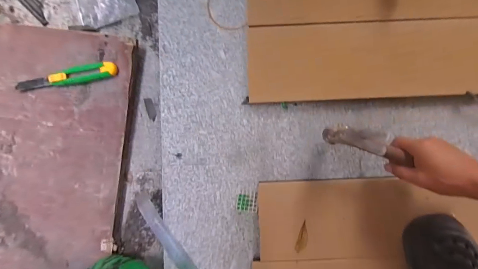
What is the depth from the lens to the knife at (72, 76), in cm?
56.5
